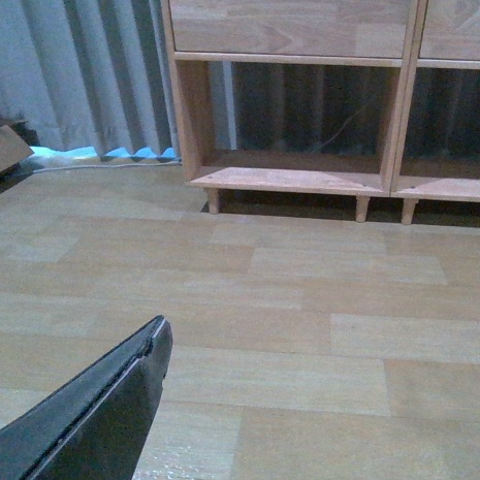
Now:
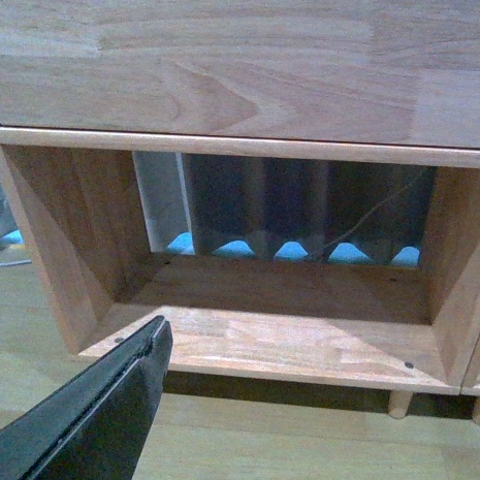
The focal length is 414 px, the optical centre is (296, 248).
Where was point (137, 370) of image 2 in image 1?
on the gripper
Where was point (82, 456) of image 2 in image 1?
on the gripper
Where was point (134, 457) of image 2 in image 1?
on the gripper
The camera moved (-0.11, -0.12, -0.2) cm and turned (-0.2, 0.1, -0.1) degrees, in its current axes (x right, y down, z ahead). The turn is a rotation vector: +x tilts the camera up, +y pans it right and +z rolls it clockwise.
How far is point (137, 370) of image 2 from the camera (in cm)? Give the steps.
Same point in image 1: it moves with the camera, so can't triangulate
Depth by eye ≈ 8.3 cm
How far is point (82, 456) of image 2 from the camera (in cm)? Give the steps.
Same point in image 1: it moves with the camera, so can't triangulate
Depth by eye ≈ 6.8 cm
